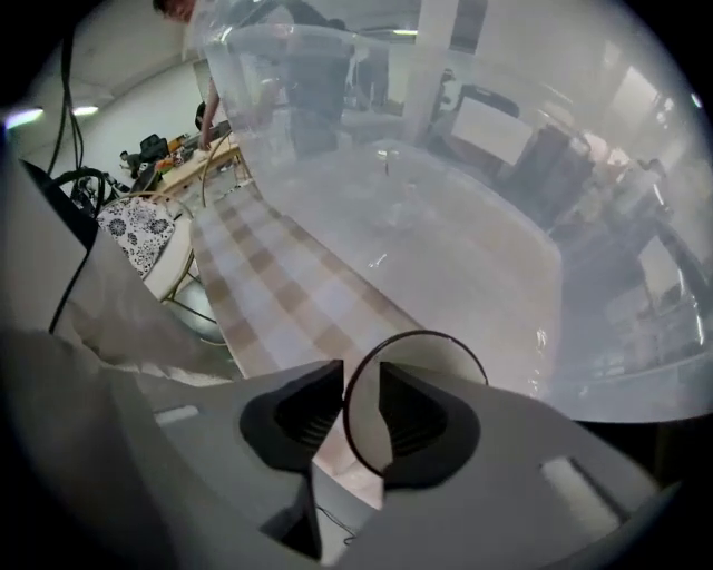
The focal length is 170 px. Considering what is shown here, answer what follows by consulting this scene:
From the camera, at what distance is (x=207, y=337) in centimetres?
71.9

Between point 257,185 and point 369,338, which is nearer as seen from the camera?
point 369,338

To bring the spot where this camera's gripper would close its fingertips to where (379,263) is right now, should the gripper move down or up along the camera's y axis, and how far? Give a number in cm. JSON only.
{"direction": "up", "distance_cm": 7.6}

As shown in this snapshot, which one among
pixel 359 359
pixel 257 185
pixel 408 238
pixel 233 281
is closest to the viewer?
pixel 359 359

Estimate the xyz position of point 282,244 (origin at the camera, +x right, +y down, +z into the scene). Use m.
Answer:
(-0.111, -0.052, 0.224)

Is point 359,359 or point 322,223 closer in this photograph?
point 359,359

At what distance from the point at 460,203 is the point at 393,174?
16.0 centimetres

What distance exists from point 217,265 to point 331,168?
11.93 inches

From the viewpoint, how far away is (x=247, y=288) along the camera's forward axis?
7.35 inches

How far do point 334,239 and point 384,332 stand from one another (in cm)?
14.1

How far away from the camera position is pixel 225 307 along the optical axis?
171mm

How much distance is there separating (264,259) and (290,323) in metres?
0.099

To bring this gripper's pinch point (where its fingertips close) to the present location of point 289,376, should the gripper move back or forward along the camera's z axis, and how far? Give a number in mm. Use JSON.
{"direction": "back", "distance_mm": 30}

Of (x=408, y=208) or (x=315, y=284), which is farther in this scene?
(x=408, y=208)

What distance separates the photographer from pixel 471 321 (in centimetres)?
18.6

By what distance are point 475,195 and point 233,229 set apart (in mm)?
510

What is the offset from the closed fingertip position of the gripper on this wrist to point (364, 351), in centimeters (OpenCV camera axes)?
(1.2, 1.9, 5.8)

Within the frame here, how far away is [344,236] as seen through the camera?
0.236m

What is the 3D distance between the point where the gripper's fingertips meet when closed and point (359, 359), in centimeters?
6.0

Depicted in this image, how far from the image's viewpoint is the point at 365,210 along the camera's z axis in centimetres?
26.6

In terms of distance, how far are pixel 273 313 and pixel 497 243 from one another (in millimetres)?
376

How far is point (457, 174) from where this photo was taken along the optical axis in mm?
379

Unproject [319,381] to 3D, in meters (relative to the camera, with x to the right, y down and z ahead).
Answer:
(-0.021, 0.051, 0.077)

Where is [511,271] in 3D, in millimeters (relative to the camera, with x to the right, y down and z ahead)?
(256, -17, 228)

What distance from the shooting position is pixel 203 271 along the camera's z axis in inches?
7.56

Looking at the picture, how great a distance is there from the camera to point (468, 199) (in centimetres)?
31.7

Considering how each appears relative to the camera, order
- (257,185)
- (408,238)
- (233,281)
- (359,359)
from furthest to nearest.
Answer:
(257,185), (408,238), (233,281), (359,359)
